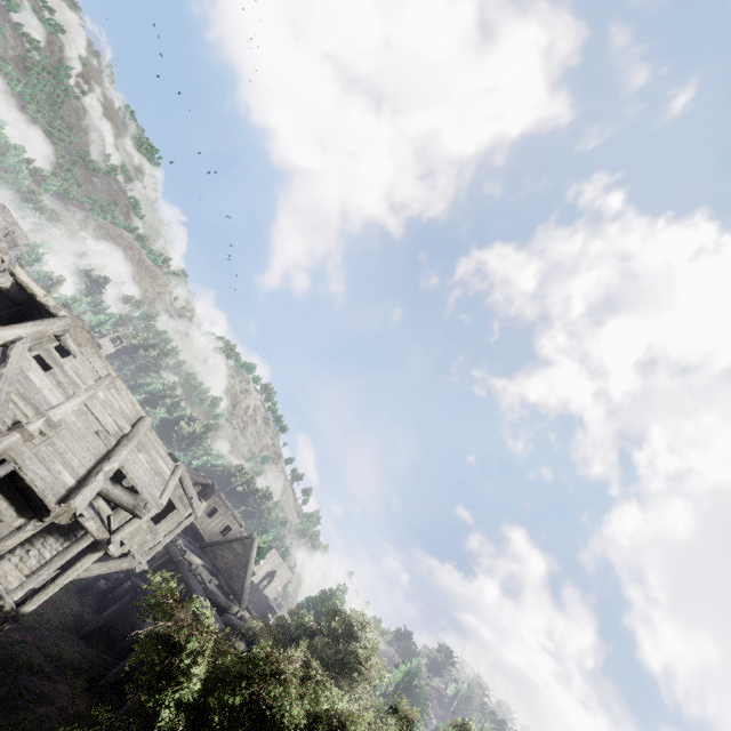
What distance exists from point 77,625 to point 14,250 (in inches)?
2837

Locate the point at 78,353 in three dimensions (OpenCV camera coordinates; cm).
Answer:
(-1348, -56, 1716)

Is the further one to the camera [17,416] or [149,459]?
[149,459]

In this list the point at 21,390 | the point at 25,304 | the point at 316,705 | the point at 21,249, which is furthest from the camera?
the point at 21,249

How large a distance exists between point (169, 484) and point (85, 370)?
5178 mm

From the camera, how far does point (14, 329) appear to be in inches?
419

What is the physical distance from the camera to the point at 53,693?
1379 cm

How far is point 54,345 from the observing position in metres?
16.8

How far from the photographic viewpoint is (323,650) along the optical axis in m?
14.8

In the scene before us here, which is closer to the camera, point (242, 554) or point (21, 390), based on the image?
point (21, 390)

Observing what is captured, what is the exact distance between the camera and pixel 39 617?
1736 centimetres

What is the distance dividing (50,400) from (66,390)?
96 centimetres

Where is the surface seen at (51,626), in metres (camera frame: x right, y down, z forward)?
(-15.04, 12.52, 17.53)

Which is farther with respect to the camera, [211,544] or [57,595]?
[211,544]

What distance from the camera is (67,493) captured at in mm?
9555

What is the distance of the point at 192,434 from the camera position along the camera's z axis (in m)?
72.7

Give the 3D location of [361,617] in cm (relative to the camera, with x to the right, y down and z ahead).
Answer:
(-18, 1120, 1625)

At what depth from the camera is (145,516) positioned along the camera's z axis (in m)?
12.9

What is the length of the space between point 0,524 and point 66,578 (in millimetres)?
3891

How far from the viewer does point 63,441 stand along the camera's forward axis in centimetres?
1035

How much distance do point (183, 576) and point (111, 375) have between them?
12.9 metres

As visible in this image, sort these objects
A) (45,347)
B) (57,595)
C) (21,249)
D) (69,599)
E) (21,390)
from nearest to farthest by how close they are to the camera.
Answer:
(21,390) → (45,347) → (57,595) → (69,599) → (21,249)

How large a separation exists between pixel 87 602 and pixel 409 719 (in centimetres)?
2294
